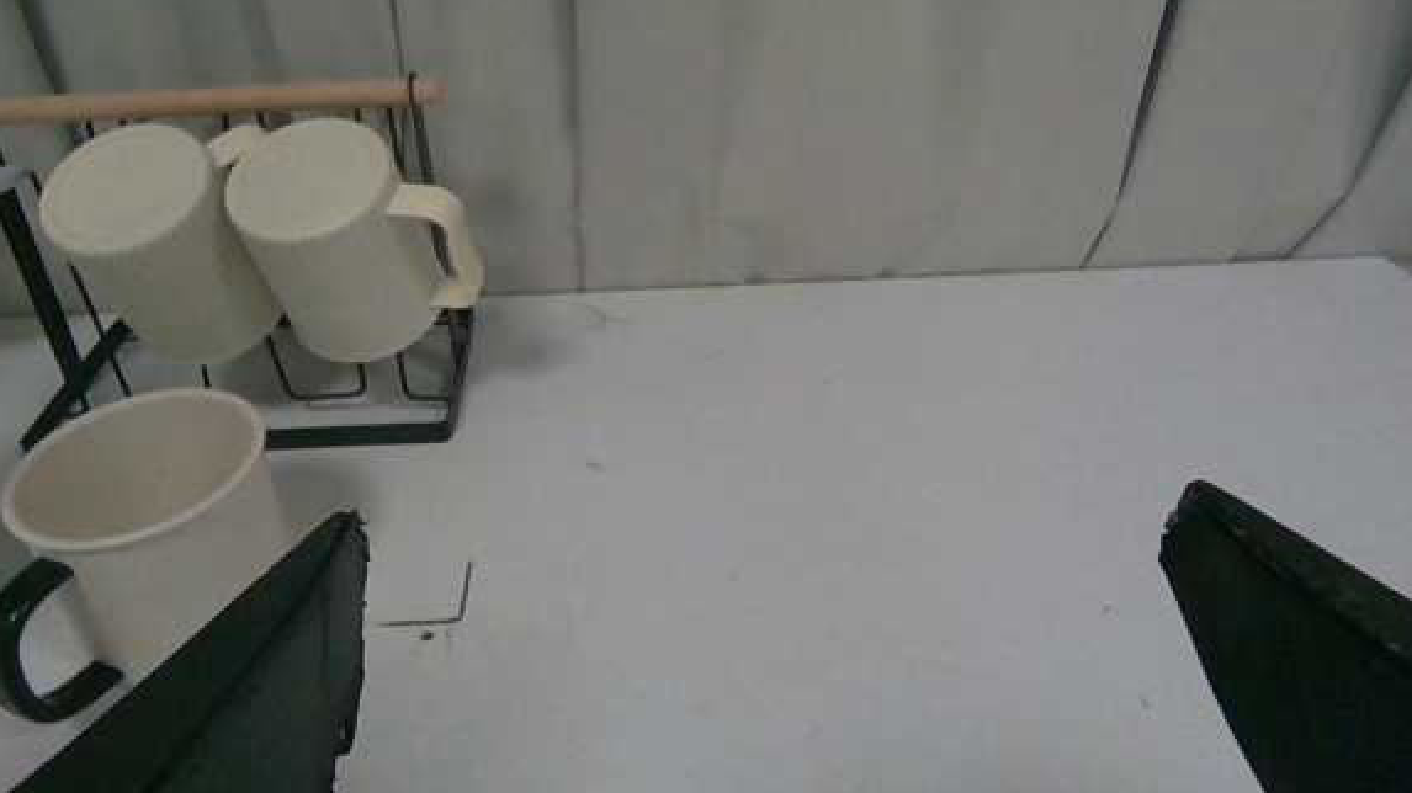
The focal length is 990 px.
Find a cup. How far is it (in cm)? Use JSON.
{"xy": [134, 488], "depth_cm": 42.3}
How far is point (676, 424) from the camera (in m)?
0.539
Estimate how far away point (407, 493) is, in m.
0.493
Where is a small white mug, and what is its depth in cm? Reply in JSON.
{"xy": [134, 200], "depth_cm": 42.5}
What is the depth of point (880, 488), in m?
0.492
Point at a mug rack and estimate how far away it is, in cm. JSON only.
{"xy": [412, 414], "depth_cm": 54.2}
